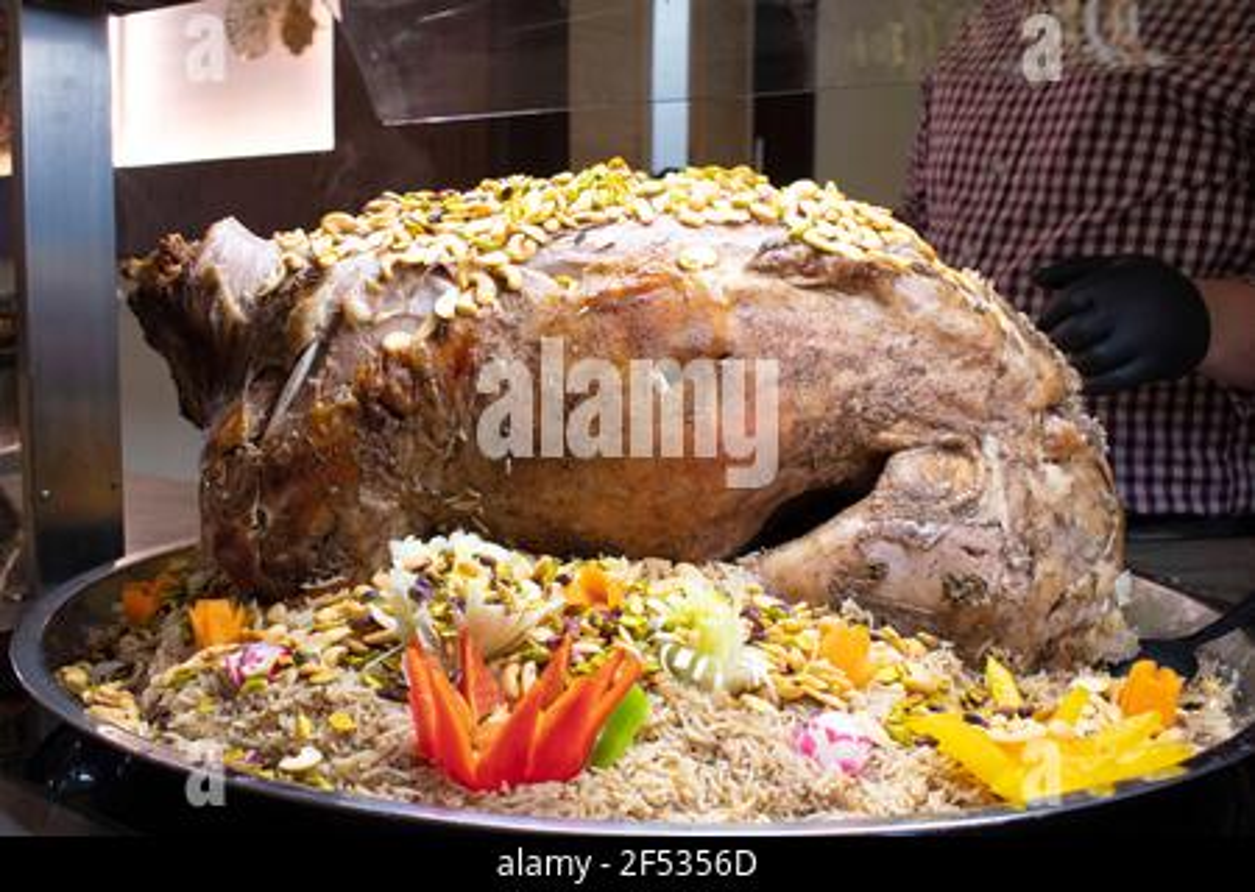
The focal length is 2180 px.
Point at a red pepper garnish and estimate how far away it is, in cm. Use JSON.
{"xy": [528, 726], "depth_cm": 123.0}
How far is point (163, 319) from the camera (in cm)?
167.2
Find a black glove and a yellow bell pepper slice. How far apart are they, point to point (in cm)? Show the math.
Black glove: pixel (1125, 319), depth ≈ 195.3 cm
Yellow bell pepper slice: pixel (1055, 756), depth ≈ 123.3 cm
Gap across the image ≈ 35.4 cm
Depth gap = 195.3 − 123.3 = 72.0 cm
Total distance = √(gap across the image² + depth gap²) = √(35.4² + 72.0²) = 80.2 cm
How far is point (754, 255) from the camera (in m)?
1.544
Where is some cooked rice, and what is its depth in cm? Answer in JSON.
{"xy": [640, 784], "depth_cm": 125.7}
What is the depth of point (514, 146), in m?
1.923
